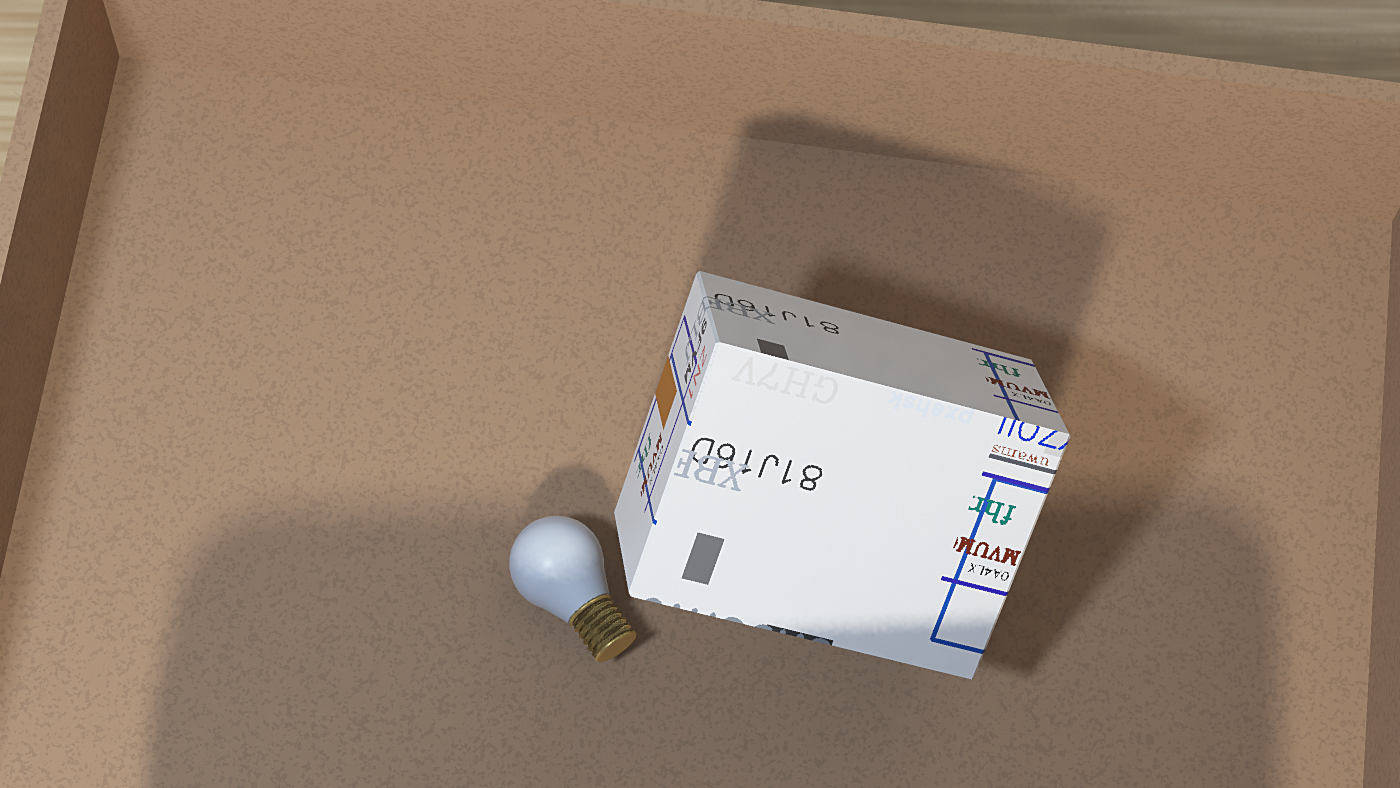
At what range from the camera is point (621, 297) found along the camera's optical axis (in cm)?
93.5

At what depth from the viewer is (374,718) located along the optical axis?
884mm

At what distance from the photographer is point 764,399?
81.7 centimetres

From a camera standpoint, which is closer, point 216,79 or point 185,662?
point 185,662

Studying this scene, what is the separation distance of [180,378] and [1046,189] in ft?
0.863

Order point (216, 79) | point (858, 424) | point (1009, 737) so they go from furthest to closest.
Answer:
point (216, 79)
point (1009, 737)
point (858, 424)

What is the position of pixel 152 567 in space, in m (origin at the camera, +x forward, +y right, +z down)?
(0.899, -0.155, 0.049)

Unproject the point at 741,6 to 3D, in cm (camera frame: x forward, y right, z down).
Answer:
(89.1, 1.2, -10.9)

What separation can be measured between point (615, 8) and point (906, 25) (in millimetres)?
82

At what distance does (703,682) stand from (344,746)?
0.333ft

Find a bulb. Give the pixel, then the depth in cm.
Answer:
[570, 582], 87.6 cm

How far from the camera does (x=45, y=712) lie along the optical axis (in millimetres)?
882

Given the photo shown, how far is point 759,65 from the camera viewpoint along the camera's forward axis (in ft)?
2.996

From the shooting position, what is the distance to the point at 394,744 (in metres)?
0.881

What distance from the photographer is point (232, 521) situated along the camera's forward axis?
2.968 feet

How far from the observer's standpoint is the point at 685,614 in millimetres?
898

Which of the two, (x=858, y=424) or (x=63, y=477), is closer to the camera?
(x=858, y=424)

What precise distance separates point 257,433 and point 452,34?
0.129 metres
